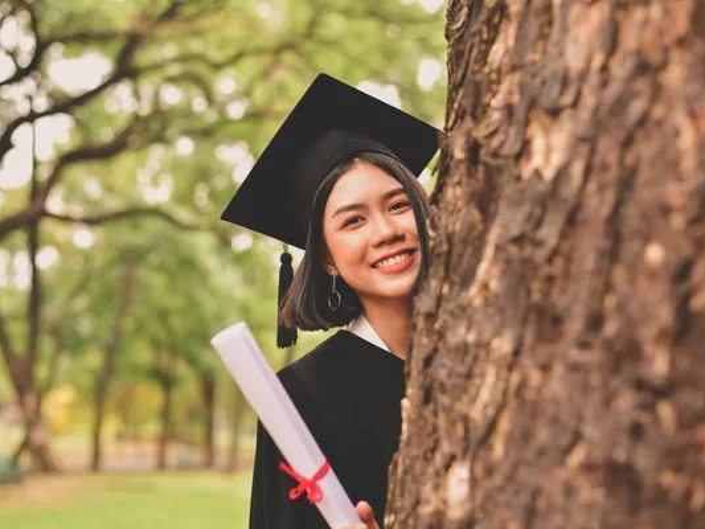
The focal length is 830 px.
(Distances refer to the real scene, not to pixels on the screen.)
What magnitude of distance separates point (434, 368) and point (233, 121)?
12.6 meters

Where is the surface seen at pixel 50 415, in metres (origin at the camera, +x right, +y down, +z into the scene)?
(-13.95, 7.01, 38.20)

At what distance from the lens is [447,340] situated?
1.21 metres

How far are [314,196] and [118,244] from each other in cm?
1576

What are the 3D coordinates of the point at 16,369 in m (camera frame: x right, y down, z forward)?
(-7.48, 2.34, 18.40)

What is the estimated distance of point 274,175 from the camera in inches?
104

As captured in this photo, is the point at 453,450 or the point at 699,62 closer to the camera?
the point at 699,62

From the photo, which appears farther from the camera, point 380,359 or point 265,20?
point 265,20

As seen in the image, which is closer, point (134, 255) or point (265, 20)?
point (265, 20)

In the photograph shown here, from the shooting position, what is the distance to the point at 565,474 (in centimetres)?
103

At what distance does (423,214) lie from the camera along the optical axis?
7.38 feet

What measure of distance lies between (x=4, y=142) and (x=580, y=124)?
13.0 meters

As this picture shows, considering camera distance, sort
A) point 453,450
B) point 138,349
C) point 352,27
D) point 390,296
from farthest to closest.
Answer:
1. point 138,349
2. point 352,27
3. point 390,296
4. point 453,450

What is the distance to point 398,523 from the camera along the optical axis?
129 cm

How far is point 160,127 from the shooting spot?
13.6m

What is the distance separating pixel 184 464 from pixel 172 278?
1392 centimetres

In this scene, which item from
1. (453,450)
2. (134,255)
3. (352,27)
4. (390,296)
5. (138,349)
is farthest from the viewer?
(138,349)

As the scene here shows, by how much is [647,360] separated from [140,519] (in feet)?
49.4

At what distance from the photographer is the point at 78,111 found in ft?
50.1

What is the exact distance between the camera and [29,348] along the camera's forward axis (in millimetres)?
18459

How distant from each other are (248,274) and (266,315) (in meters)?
1.50

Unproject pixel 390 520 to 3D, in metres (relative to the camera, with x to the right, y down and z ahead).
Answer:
(0.06, 0.41, 1.33)

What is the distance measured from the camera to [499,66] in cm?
118
